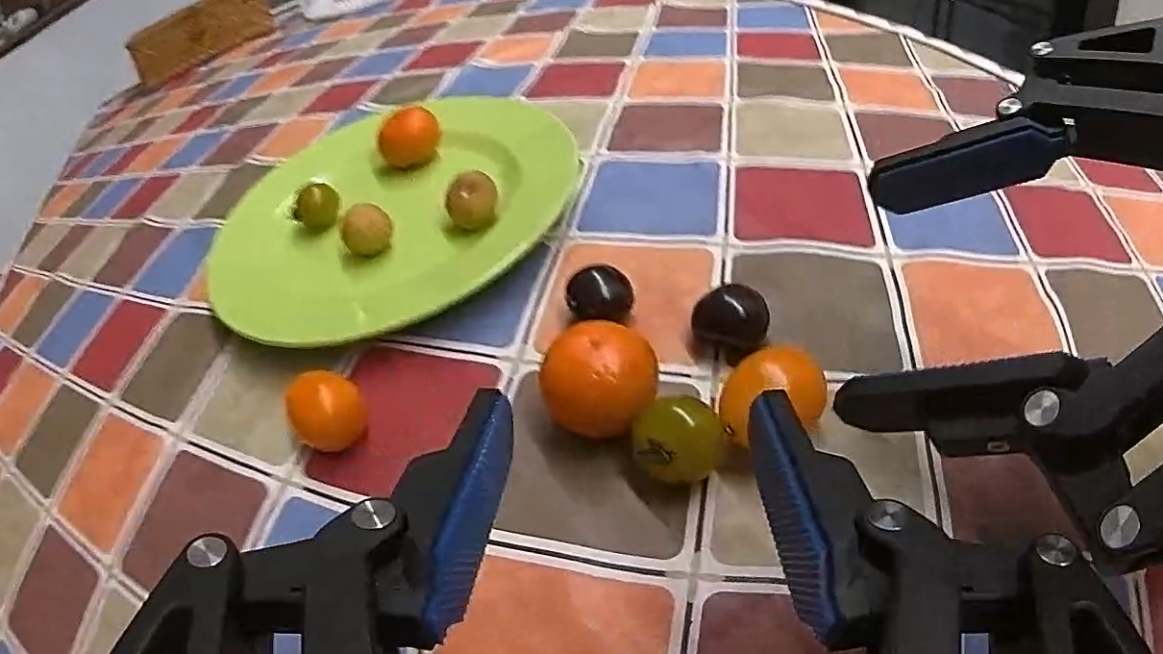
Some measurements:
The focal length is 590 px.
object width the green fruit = 29 millimeters
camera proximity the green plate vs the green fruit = the green fruit
